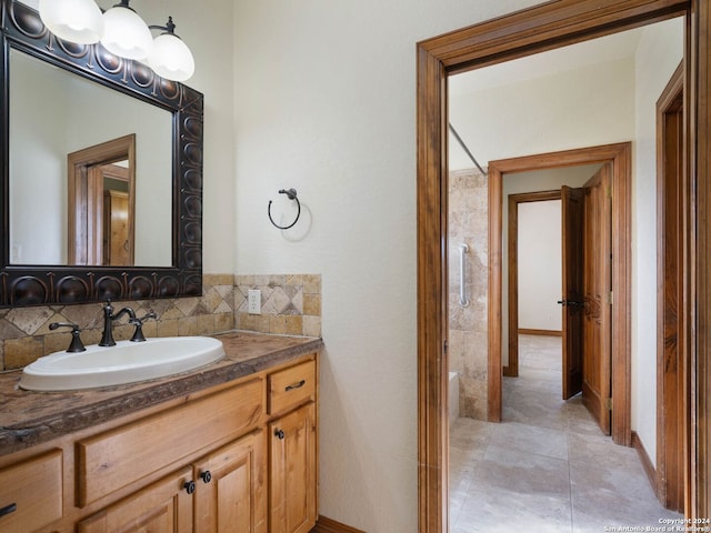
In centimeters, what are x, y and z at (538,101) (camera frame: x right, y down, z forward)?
(138, -125, 265)

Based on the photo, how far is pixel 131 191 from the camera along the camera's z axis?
4.58ft

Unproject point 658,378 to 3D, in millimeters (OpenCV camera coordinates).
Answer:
(1575, 581, 1823)

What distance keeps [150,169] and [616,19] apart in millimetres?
1737

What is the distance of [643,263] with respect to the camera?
84.4 inches

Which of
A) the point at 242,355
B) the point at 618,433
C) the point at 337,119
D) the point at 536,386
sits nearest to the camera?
the point at 242,355

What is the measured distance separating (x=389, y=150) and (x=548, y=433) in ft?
7.83

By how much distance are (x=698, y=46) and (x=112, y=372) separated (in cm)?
186

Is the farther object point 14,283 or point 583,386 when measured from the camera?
point 583,386

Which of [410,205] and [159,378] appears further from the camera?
[410,205]

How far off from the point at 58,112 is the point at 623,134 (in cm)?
308

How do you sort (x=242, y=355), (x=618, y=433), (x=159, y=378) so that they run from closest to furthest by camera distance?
(x=159, y=378) → (x=242, y=355) → (x=618, y=433)

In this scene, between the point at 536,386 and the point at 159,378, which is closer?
the point at 159,378

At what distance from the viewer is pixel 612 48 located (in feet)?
7.57

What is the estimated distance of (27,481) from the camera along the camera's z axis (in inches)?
26.4

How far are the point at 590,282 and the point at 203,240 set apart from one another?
3054mm

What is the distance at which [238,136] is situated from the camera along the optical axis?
1820 mm

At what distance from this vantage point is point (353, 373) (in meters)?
1.50

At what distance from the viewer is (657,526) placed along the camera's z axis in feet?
5.33

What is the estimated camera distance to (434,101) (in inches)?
52.2

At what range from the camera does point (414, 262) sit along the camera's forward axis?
1367 mm

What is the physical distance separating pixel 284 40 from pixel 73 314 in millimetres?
1475

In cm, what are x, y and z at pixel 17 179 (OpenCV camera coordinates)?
(-105, -27, 108)
